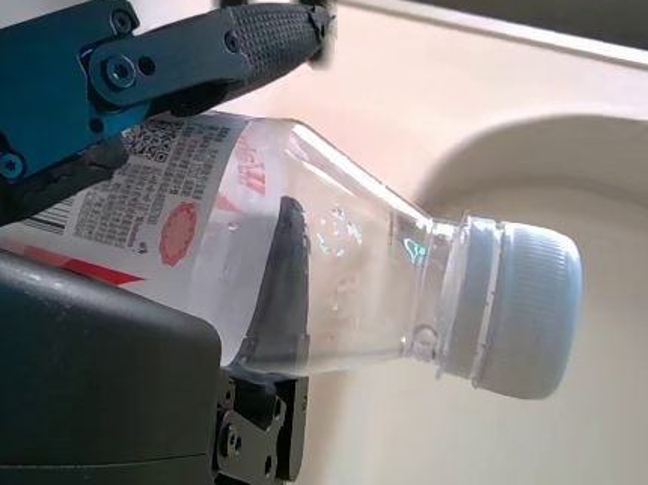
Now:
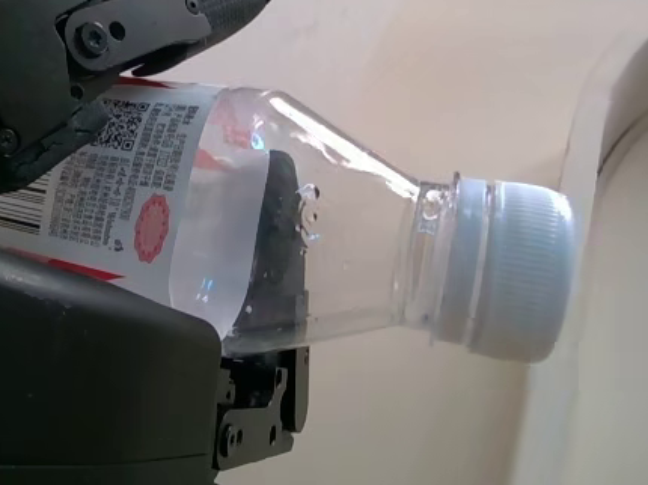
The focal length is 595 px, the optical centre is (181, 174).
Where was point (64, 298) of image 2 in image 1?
on the gripper
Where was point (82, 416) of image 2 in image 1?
on the gripper
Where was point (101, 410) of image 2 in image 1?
on the gripper
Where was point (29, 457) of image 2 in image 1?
on the gripper
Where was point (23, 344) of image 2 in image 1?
on the gripper
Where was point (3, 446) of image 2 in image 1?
on the gripper
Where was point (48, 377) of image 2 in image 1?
on the gripper
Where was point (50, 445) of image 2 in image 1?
on the gripper
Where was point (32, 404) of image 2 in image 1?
on the gripper
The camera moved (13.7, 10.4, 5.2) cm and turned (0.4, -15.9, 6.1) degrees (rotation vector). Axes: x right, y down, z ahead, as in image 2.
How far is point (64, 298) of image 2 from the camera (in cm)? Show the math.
Match in image 1: it moves with the camera, so can't triangulate
Depth ~ 6.7 cm
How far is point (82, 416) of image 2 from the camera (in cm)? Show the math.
Match in image 1: it moves with the camera, so can't triangulate
Depth ~ 6.8 cm
